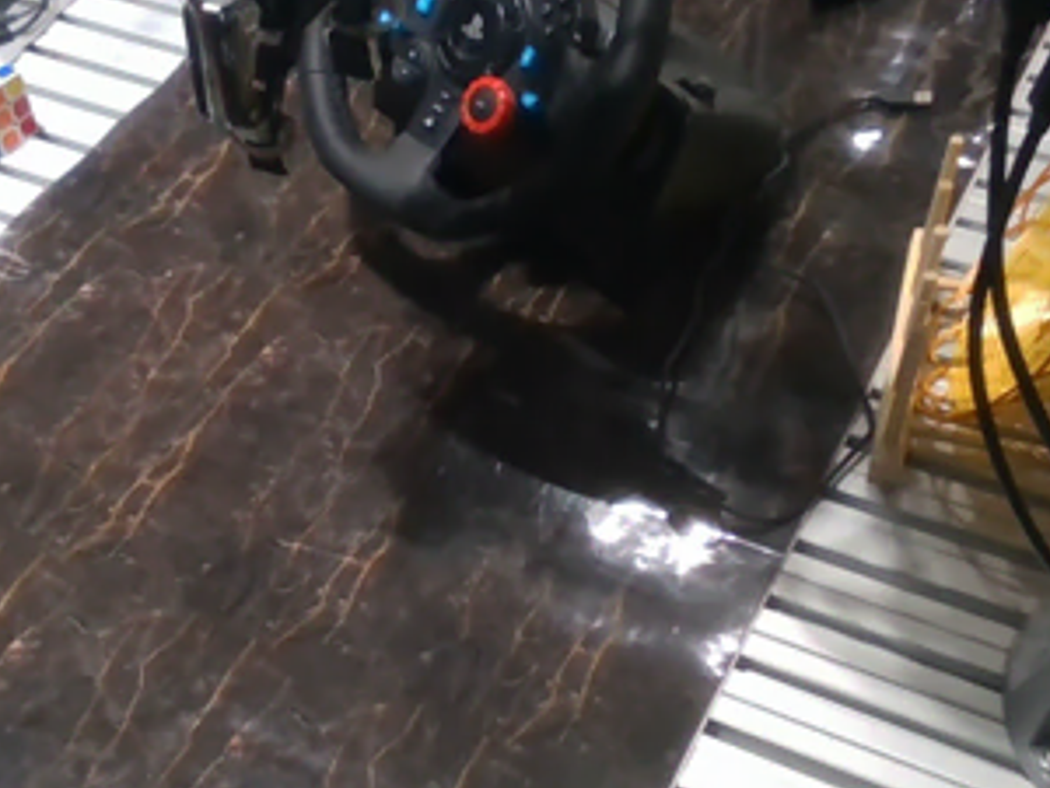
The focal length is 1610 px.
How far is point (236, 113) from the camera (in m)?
0.74
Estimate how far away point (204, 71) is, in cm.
73.7
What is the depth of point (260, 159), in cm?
78.6
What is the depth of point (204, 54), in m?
0.73
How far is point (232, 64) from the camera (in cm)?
72.8
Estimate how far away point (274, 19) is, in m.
0.75
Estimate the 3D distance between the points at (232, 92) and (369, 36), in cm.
12.3
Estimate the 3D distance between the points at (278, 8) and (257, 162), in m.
0.08
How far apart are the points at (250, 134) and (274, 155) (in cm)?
1.8
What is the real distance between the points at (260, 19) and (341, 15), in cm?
9.3
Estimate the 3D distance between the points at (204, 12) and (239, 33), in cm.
1.8
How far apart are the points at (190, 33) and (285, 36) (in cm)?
4.7
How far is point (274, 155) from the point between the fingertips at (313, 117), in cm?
5.1
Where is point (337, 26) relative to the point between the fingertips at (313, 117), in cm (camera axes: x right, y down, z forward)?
1.2, -4.9, 0.8
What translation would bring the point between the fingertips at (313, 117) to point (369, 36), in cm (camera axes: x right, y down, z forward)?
2.9, -4.3, 0.4
